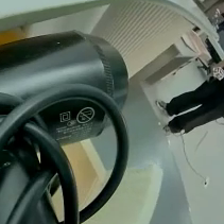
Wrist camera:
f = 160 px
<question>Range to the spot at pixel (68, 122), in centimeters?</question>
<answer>Roughly 10.3 centimeters.</answer>
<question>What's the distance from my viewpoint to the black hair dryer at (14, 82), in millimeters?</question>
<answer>Roughly 84 millimeters.</answer>
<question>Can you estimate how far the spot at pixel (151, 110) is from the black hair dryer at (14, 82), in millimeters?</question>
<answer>Roughly 1417 millimeters.</answer>
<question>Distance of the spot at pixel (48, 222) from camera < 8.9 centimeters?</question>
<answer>Yes.</answer>
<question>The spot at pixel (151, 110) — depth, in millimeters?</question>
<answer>Roughly 1451 millimeters.</answer>
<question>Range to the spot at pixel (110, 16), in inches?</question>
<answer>Roughly 25.8 inches.</answer>
